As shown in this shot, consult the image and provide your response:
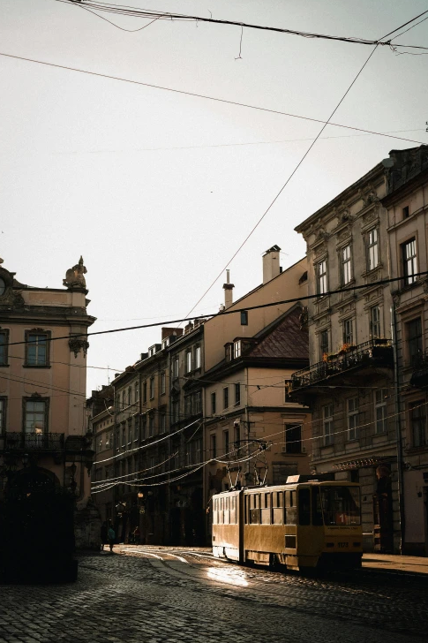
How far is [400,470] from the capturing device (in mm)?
35284

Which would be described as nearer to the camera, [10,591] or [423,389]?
[10,591]

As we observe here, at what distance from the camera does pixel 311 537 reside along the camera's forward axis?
26.7 meters

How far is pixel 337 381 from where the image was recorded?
3978 cm

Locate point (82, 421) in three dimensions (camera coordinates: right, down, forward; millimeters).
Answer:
(-7113, 5419, 52822)

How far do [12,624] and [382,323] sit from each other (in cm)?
2638

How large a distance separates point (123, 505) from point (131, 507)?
2.35 ft

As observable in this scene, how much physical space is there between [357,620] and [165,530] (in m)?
55.1

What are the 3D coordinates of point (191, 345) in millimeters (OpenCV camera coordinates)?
(-1500, 1651, 66376)

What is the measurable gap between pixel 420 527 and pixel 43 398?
25.0m

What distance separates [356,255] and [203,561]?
545 inches

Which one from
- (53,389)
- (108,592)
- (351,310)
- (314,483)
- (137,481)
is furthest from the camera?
(137,481)

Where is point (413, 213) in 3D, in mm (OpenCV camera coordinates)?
(7259, -3934, 35516)

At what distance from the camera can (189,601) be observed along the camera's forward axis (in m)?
17.7

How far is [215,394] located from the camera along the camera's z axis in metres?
61.1

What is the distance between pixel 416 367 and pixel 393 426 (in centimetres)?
369

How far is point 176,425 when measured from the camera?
223 ft

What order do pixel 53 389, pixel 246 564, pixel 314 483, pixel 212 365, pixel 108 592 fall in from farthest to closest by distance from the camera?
pixel 212 365 > pixel 53 389 > pixel 246 564 > pixel 314 483 > pixel 108 592

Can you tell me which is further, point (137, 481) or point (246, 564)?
point (137, 481)

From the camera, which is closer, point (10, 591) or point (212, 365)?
point (10, 591)

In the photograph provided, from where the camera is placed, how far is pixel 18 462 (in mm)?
51172

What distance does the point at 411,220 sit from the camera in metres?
35.6

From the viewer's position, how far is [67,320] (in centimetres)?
5345
